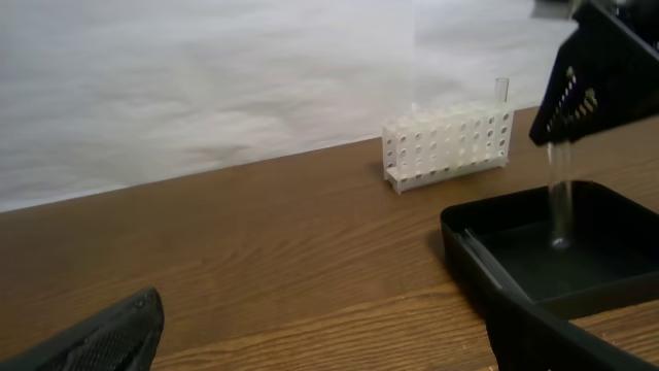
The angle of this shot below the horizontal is 29°.
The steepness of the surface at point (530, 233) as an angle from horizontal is 2°.
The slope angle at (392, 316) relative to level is 0°.
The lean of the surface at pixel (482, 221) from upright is 7°.
